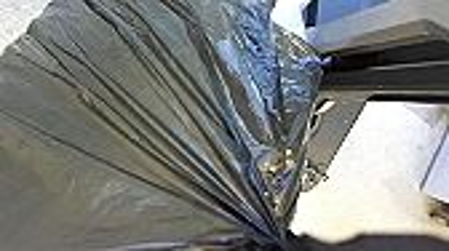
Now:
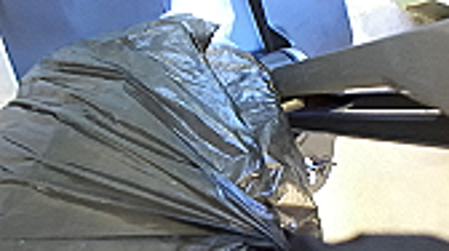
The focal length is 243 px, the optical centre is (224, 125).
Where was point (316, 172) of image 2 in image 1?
[307, 177]
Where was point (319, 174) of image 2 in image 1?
[309, 180]
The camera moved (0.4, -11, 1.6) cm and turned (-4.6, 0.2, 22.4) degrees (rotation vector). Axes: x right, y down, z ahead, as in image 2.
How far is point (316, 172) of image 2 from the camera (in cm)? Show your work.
Match in image 1: (307, 177)
Lens distortion: small
Without the rotation = (307, 177) rotated by (4.6, -0.2, -22.4) degrees = (315, 122)
Shift in y = 122 - 172 = -50 px
Pixels from centre = 122 - 125 = -3 px
Depth = (focal length · move down - pixels from centre · move ahead) / shift = (243 · (-11) - (-3) · 1.6) / (-50) = (-2673 - (-4.8)) / (-50) = -2668.2 / (-50) = 53.4 cm
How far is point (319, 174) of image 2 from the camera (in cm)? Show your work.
Match in image 1: (309, 180)
Lens distortion: small
Without the rotation = (309, 180) rotated by (4.6, -0.2, -22.4) degrees = (318, 124)
Shift in y = 124 - 174 = -50 px
Pixels from centre = 124 - 125 = -1 px
Depth = (focal length · move down - pixels from centre · move ahead) / shift = (243 · (-11) - (-1) · 1.6) / (-50) = (-2673 - (-1.6)) / (-50) = -2671.4 / (-50) = 53.4 cm
